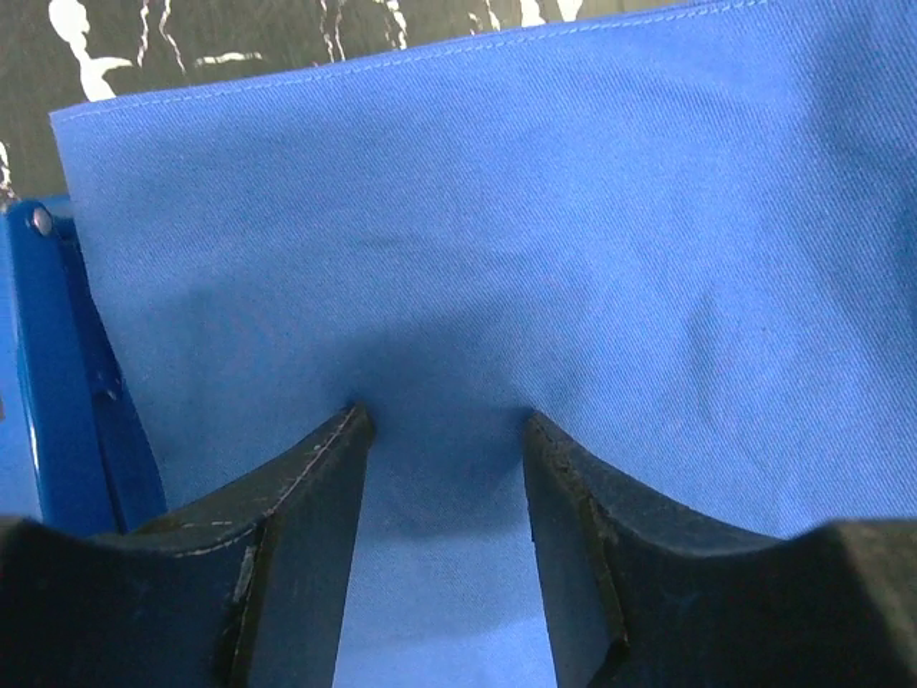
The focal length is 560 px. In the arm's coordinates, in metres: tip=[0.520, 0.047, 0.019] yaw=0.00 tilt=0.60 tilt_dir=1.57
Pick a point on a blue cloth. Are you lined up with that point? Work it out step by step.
Blue cloth: at (632, 228)
Going straight down, the gripper lands at: (441, 419)
Gap right in the image ≈ 0.045 m
Gap up in the image ≈ 0.050 m
Image right, in the arm's axes = (cos(yaw), sin(yaw)) = (cos(0.00), sin(0.00)) = (1.000, 0.000)
Image up, in the arm's axes = (-sin(yaw), cos(yaw)) = (0.000, 1.000)
Move = gap right * image right + gap up * image up = 0.045 * (1.000, 0.000) + 0.050 * (0.000, 1.000) = (0.045, 0.050) m
Goal = tip + move = (0.520, 0.047) + (0.045, 0.050) = (0.565, 0.097) m
Length of the move = sqrt(0.045^2 + 0.050^2) = 0.067 m
Lined up (within 0.02 m)? 0.067 >= 0.02, so no
